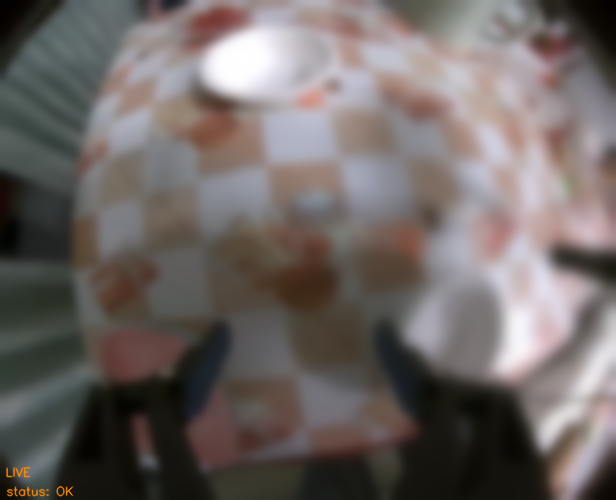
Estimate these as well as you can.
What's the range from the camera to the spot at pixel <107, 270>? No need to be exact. That's 213 mm.
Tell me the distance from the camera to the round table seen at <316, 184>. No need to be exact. Looks like 228 mm.
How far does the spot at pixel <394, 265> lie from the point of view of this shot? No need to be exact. I'd say 228 mm.
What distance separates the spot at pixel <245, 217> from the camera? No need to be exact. Roughly 225 mm.
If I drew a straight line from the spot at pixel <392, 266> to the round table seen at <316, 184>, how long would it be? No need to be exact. Roughly 111 mm in a straight line.
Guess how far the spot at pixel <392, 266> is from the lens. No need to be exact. Close to 228 mm.
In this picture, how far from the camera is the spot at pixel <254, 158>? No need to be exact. Approximately 226 mm.
